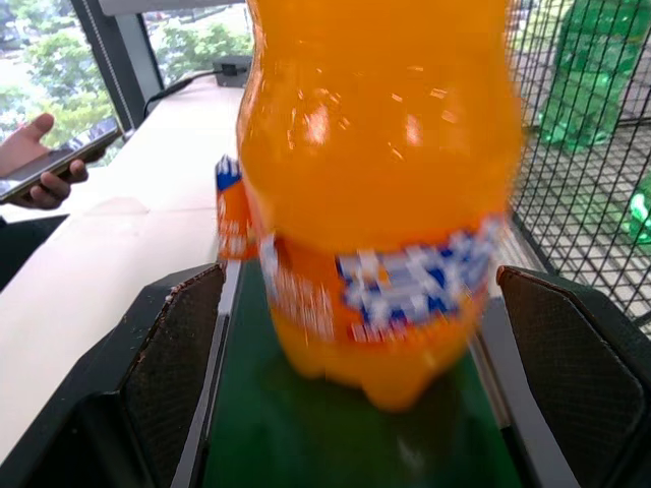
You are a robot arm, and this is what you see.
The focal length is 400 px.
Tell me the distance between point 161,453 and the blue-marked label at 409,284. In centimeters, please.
5.6

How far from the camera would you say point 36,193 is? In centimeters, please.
46.8

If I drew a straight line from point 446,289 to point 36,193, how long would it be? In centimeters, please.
53.2

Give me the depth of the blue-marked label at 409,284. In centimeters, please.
8.6

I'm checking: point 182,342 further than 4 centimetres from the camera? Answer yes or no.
yes

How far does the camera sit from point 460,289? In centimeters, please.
9.3

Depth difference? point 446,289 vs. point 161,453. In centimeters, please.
2.7

